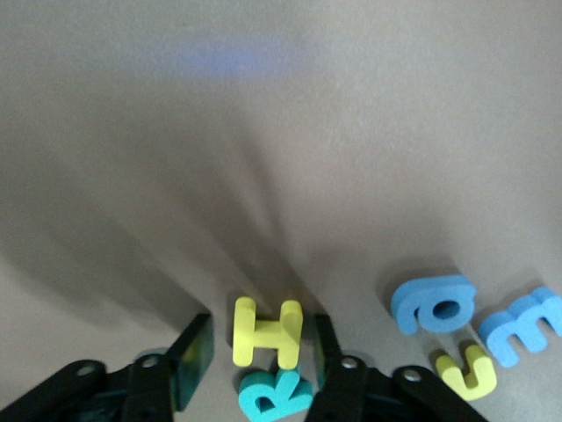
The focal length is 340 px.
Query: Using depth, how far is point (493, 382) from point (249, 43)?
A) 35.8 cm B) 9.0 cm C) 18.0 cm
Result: C) 18.0 cm
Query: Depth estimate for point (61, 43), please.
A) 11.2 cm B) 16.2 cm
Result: A) 11.2 cm
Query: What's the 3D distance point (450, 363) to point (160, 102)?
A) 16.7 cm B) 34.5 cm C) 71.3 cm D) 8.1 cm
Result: A) 16.7 cm
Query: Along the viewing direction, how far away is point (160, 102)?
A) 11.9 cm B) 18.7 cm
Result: A) 11.9 cm
